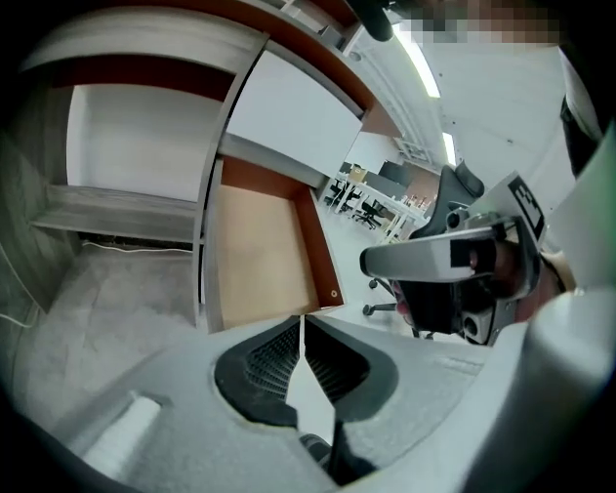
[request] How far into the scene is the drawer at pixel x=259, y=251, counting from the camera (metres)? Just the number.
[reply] 0.227
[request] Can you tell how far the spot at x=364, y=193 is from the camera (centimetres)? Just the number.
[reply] 270.7
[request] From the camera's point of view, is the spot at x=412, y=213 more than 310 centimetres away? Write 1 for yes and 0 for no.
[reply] 0
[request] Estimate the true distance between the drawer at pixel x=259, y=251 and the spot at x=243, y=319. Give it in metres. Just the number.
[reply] 0.104
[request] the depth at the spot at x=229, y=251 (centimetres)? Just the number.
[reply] 20.0
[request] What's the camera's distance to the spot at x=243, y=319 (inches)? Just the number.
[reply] 6.9
